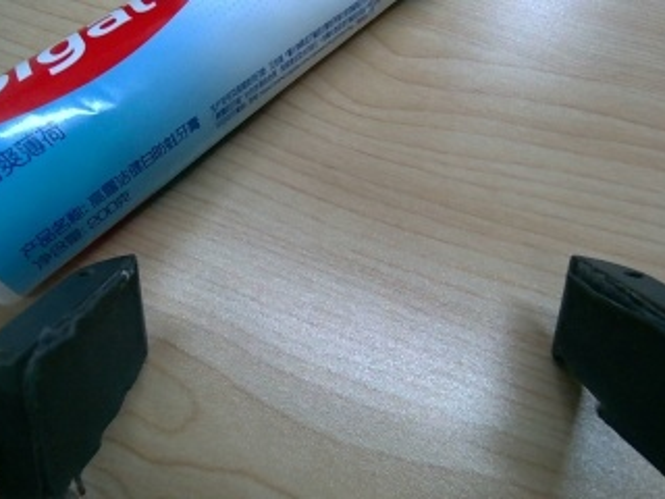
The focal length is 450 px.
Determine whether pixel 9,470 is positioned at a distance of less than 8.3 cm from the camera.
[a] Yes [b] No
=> a
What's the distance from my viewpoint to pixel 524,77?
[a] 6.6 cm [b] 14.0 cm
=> b
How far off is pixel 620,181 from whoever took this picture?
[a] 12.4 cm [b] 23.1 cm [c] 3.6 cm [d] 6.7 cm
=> a
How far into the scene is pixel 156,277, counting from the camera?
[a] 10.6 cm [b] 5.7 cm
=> a
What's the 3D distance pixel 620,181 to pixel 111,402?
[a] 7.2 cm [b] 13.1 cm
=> b
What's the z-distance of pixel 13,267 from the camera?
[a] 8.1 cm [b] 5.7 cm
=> a
